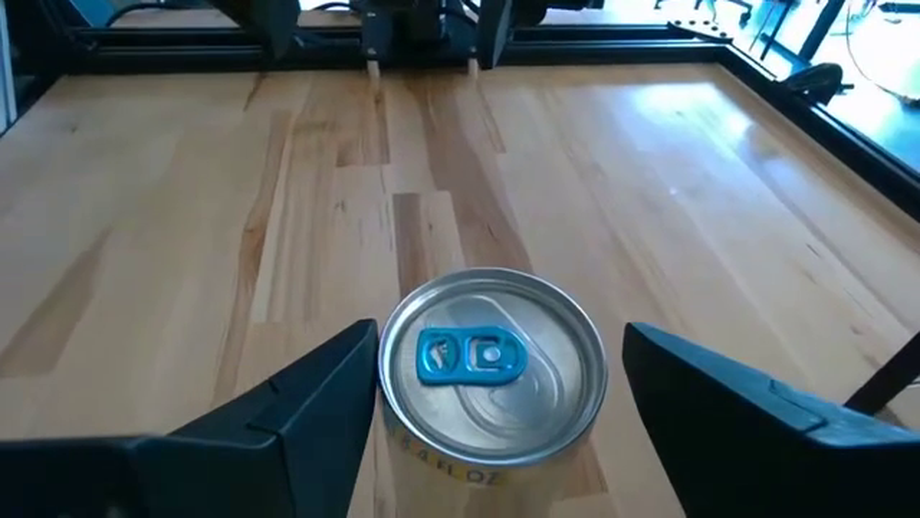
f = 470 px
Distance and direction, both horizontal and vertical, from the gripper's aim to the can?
left 0.5 centimetres, down 0.4 centimetres
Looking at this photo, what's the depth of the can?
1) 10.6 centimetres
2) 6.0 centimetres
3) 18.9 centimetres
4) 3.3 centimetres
1
